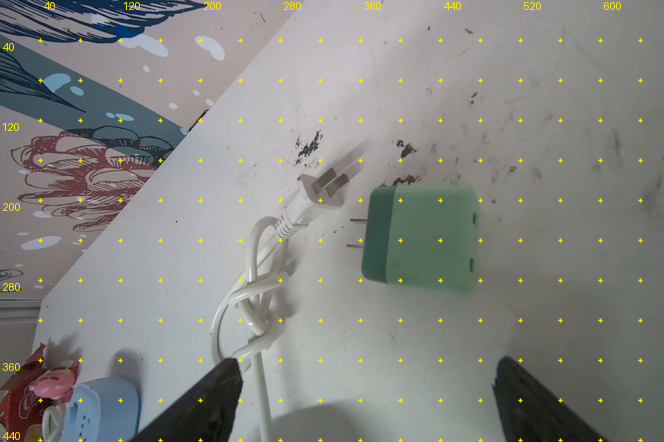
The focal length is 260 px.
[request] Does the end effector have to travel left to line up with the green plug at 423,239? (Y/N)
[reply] N
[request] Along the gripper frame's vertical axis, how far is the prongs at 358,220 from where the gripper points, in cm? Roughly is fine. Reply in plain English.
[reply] The up/down offset of the prongs at 358,220 from the tool axis, in the gripper's own frame, is 2 cm up.
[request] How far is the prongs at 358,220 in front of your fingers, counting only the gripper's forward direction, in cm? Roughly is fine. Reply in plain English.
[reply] To be level with the prongs at 358,220, the gripper must still advance 8 cm.
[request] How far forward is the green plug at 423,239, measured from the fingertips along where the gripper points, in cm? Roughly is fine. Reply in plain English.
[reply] The forward distance from the fingertips along the gripper's axis to the green plug at 423,239 is 3 cm.
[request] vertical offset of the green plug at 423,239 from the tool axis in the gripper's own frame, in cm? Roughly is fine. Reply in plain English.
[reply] The up/down offset of the green plug at 423,239 from the tool axis, in the gripper's own frame, is 3 cm up.
